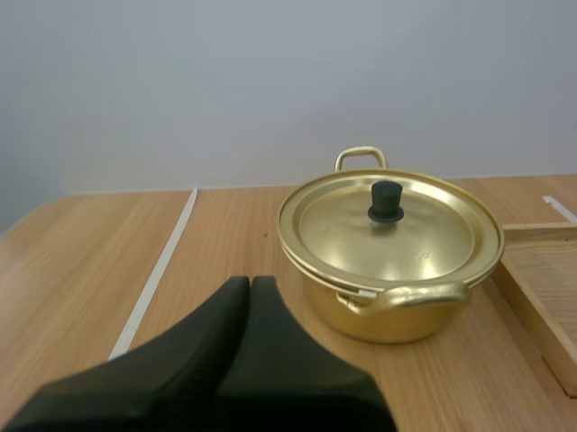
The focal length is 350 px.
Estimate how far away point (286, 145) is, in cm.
46.1
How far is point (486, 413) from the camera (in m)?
0.22
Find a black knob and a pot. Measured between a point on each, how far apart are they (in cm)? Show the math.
Black knob: pixel (385, 211), depth ≈ 26.7 cm
Pot: pixel (391, 247), depth ≈ 24.5 cm
Difference in the image plane ≈ 2.6 cm
Depth difference = 26.7 - 24.5 = 2.2 cm
Straight-line distance = √(difference in the image plane² + depth difference²) = √(2.6² + 2.2²) = 3.4 cm
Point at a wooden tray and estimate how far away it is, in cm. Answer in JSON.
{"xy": [535, 274], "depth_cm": 30.6}
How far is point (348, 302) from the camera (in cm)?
23.0
